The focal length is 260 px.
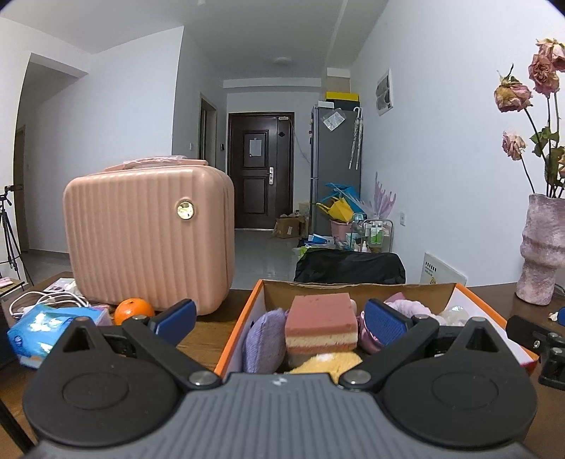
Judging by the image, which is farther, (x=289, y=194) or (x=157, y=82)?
(x=289, y=194)

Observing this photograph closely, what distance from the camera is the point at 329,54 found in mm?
2699

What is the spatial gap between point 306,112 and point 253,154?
47.55 inches

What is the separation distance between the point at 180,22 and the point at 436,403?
3.168 m

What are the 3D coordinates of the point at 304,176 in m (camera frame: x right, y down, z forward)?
(0.406, -1.054, 4.543)

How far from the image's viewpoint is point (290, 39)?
8.220ft

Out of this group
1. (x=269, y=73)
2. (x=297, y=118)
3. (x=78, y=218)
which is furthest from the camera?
(x=297, y=118)

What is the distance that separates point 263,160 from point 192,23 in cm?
273.5

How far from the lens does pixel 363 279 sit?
1.125 meters

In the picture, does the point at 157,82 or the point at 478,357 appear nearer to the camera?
the point at 478,357

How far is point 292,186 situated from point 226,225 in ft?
14.056

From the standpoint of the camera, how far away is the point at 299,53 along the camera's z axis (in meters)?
2.894

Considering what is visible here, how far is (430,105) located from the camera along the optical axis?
1.190 m

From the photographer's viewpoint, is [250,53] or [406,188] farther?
[250,53]

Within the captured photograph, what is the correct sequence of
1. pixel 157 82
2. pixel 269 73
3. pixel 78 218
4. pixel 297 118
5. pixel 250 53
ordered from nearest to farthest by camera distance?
pixel 78 218, pixel 157 82, pixel 250 53, pixel 269 73, pixel 297 118

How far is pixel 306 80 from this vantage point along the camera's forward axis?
151.18 inches

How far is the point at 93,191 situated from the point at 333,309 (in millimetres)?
388

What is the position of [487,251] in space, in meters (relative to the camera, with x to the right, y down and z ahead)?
(0.822, 0.063, 0.817)

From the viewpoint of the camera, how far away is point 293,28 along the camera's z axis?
2.236m

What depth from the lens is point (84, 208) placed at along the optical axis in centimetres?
34.2

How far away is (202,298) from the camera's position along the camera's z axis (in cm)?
37.5

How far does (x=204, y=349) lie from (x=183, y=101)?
2.864 meters

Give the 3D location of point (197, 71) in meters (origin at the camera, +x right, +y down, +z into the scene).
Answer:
(-1.047, -2.063, 2.735)
